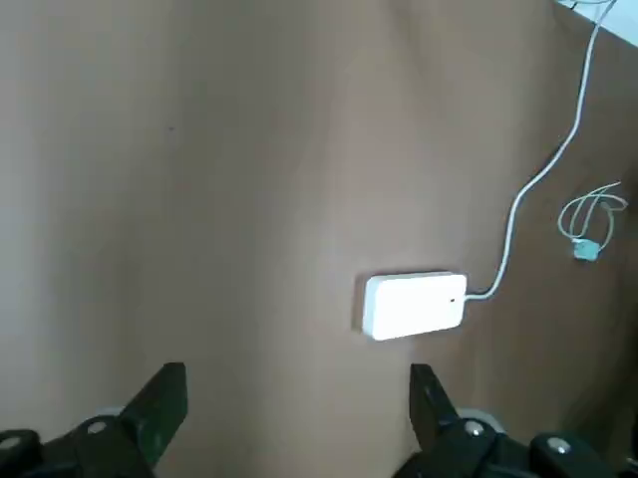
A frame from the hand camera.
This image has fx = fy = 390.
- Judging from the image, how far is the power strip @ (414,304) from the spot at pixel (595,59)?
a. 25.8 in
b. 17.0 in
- a
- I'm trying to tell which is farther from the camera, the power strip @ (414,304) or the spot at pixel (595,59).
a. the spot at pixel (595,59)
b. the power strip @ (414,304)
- a
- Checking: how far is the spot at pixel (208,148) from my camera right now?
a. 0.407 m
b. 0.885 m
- a
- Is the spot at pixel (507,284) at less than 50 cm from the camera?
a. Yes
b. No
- b
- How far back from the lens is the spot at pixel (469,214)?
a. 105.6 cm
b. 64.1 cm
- b
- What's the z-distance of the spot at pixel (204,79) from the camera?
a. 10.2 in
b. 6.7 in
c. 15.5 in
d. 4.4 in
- c
